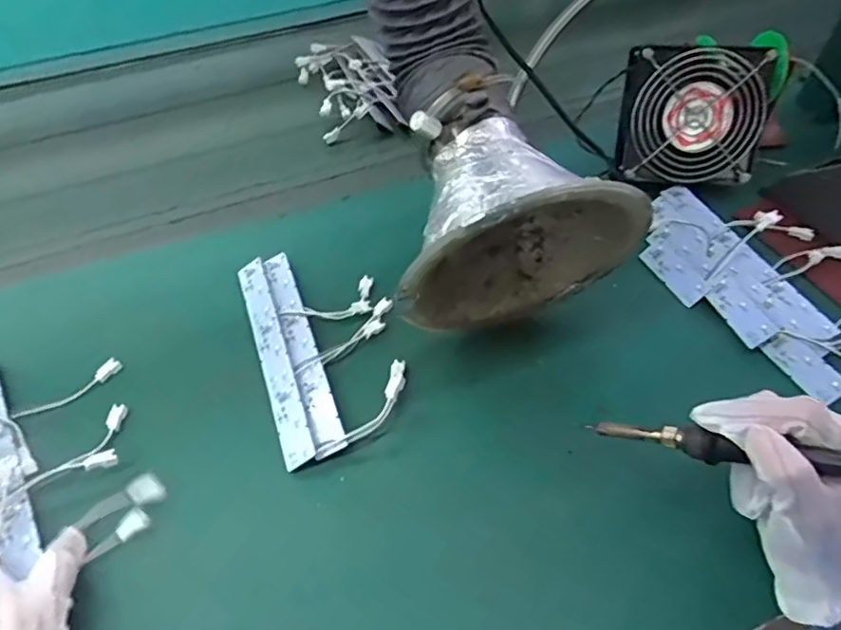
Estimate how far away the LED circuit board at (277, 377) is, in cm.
46.0
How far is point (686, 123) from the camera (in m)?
0.540
